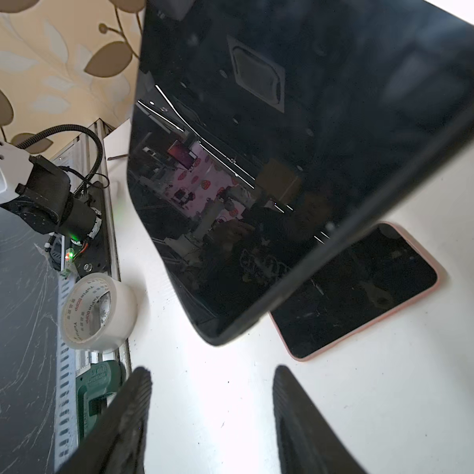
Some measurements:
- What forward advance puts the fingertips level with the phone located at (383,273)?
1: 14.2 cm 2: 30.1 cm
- 1
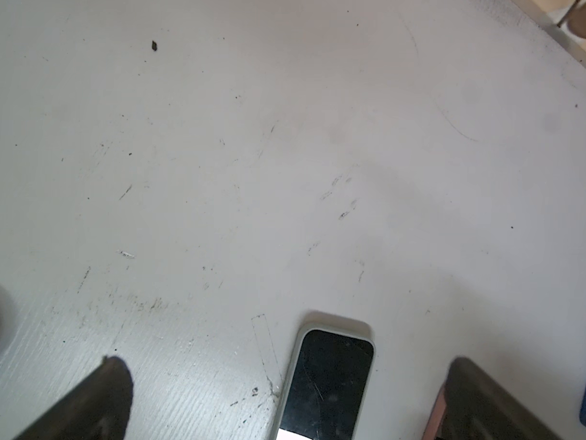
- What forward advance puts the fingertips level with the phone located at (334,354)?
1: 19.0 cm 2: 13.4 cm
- 2
